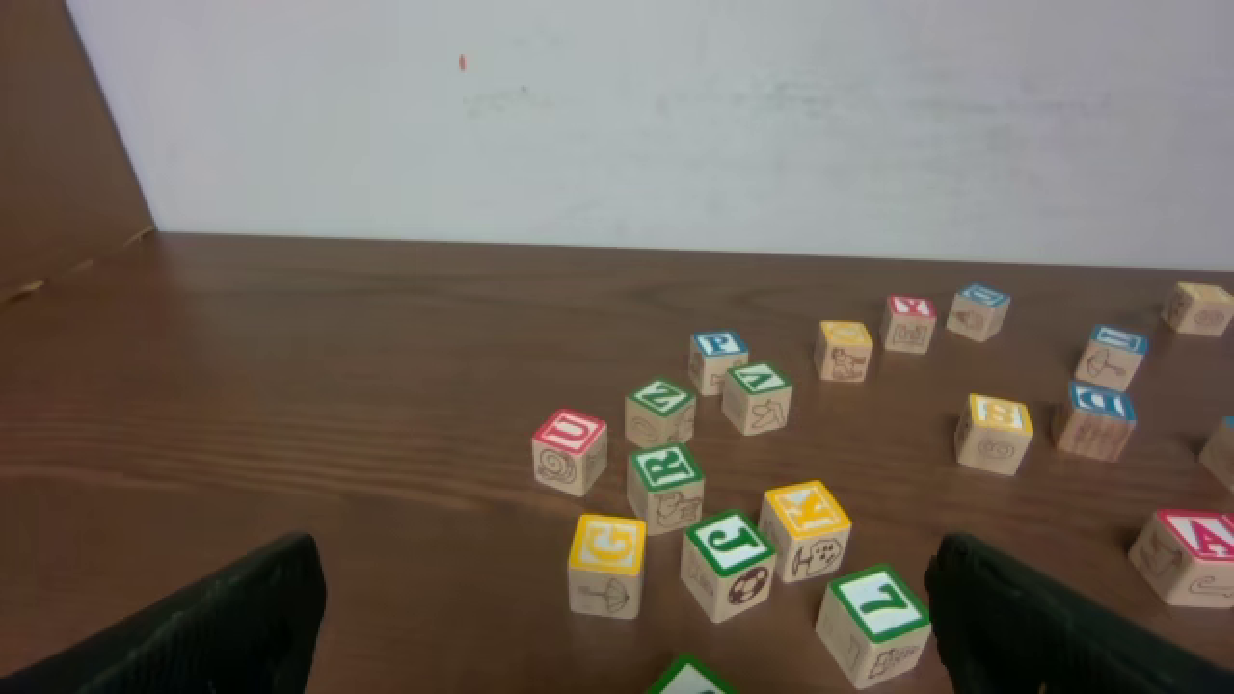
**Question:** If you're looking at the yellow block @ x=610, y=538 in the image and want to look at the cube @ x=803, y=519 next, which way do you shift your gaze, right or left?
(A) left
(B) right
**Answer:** B

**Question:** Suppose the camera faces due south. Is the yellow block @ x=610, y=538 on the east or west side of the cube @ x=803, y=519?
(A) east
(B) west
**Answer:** A

